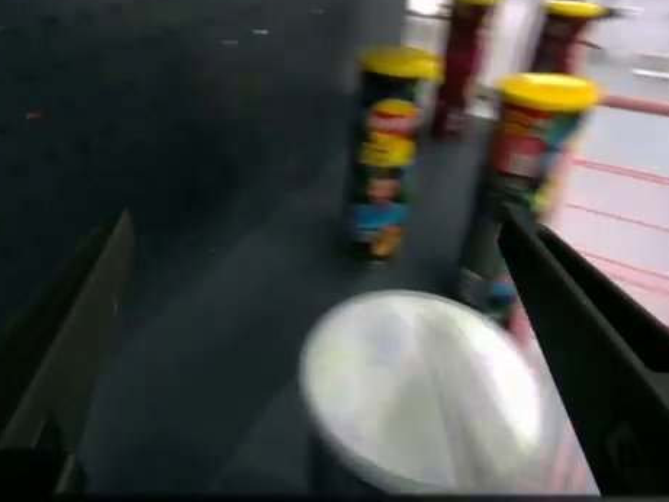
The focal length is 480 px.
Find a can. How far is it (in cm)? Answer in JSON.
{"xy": [398, 67], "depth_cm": 39.7}
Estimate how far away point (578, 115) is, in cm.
34.5
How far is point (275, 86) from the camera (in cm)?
54.4
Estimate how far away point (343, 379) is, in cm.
14.2
